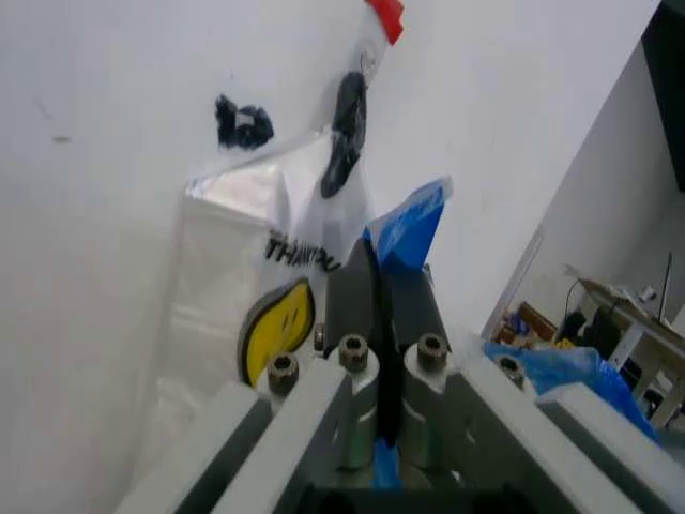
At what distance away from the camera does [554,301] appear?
14.506ft

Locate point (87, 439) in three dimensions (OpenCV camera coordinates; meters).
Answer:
(-0.291, 0.154, 0.389)

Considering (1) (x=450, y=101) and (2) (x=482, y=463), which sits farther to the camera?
(1) (x=450, y=101)

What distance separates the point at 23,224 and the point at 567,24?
726mm

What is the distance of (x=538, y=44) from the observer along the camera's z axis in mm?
528

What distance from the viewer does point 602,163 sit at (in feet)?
13.76

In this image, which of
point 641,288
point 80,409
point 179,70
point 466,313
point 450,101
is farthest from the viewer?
point 641,288

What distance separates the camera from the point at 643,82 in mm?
4236

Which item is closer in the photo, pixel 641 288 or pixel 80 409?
pixel 80 409

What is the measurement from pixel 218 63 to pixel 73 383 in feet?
0.96

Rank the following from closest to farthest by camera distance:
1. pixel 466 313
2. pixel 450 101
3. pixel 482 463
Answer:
pixel 482 463, pixel 450 101, pixel 466 313

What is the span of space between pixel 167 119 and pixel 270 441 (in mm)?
323

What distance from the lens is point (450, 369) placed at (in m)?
0.09

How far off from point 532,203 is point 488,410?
27.54 inches

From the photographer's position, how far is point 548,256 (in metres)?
4.14

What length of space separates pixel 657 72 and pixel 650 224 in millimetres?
1614

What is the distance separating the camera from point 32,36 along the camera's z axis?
0.849 ft

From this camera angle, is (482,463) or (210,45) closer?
(482,463)

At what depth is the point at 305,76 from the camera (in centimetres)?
37.1

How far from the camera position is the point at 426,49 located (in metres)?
0.43

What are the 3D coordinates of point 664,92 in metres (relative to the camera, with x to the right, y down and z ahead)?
(4.084, -1.590, 4.410)

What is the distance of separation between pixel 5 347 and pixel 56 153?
15.1 centimetres

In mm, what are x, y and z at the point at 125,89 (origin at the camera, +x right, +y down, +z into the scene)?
(-189, -111, 298)
